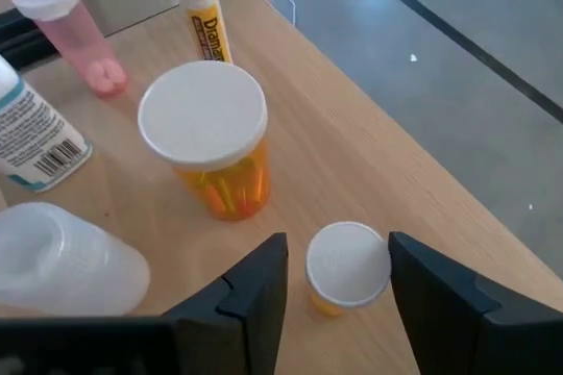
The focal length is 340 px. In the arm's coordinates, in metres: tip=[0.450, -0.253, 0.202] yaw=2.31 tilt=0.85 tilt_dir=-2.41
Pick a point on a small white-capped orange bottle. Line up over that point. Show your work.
Small white-capped orange bottle: at (348, 270)
Going straight down, the gripper lands at: (342, 245)
Error right in the image ≈ 0.001 m
Error up in the image ≈ -0.009 m
Image right, in the arm's axes = (cos(yaw), sin(yaw)) = (cos(2.31), sin(2.31)) = (-0.674, 0.739)
Image up, in the arm's axes = (-sin(yaw), cos(yaw)) = (-0.739, -0.674)
Move = error right × image right + error up × image up = 0.001 × (-0.674, 0.739) + (-0.009) × (-0.739, -0.674) = (0.006, 0.007) m
Target = tip + move = (0.450, -0.253) + (0.006, 0.007) = (0.456, -0.246) m
Length of the move = √(0.006² + 0.007²) = 0.009 m
Lined up before moving (within 0.02 m)? 0.009 < 0.02, so yes
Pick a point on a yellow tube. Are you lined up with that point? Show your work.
Yellow tube: at (209, 32)
Going straight down, the gripper lands at: (342, 245)
Error right in the image ≈ -0.062 m
Error up in the image ≈ 0.112 m
Image right, in the arm's axes = (cos(yaw), sin(yaw)) = (cos(2.31), sin(2.31)) = (-0.674, 0.739)
Image up, in the arm's axes = (-sin(yaw), cos(yaw)) = (-0.739, -0.674)
Move = error right × image right + error up × image up = -0.062 × (-0.674, 0.739) + 0.112 × (-0.739, -0.674) = (-0.041, -0.121) m
Target = tip + move = (0.450, -0.253) + (-0.041, -0.121) = (0.409, -0.374) m
Length of the move = √((-0.041)² + (-0.121)²) = 0.128 m
Lined up (within 0.02 m)? 0.128 ≥ 0.02, so no
